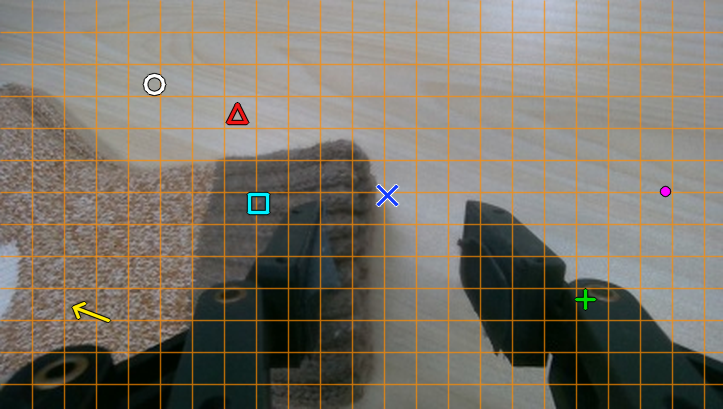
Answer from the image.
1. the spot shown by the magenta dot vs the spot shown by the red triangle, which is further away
the spot shown by the red triangle
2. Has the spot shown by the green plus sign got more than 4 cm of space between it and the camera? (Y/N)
Y
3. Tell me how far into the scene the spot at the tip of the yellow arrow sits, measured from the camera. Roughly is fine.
about 14 cm
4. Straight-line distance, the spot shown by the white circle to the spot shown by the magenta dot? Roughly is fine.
about 26 cm
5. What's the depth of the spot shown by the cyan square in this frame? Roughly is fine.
about 12 cm
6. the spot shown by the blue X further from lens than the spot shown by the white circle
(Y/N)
N
